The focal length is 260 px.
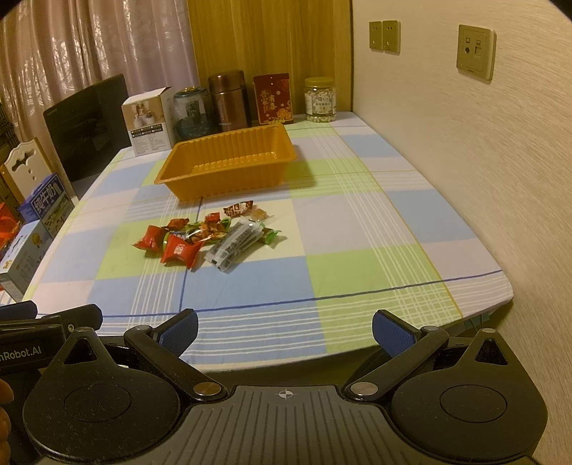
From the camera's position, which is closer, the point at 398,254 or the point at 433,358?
the point at 433,358

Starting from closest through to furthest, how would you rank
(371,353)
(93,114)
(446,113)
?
(371,353), (446,113), (93,114)

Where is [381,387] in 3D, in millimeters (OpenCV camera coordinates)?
(24, 35, 57)

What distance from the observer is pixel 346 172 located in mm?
533

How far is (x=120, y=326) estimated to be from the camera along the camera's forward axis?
301 millimetres

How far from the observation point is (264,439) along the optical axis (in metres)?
0.042

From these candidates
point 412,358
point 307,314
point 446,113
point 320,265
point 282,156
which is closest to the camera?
point 412,358

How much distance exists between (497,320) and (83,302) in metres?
0.650

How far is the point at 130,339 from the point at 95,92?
1079 mm

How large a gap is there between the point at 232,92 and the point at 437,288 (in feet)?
2.334

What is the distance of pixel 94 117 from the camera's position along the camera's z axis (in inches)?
29.39

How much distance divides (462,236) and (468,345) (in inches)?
14.82

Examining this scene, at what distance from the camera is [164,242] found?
0.395 m

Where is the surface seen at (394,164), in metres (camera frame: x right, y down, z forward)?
(0.245, -0.186, 0.550)

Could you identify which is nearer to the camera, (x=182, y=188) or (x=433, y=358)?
(x=433, y=358)

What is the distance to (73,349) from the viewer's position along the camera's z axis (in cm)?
6.0

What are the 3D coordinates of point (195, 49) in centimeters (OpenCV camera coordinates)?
(-27.7, -60.8, 62.8)

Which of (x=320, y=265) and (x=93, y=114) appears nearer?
(x=320, y=265)

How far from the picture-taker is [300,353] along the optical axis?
26.7cm

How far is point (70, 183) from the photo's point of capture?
35.01 inches

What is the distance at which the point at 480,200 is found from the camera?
349 millimetres

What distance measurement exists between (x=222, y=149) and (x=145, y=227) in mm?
272

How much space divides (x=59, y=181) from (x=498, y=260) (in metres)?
1.407
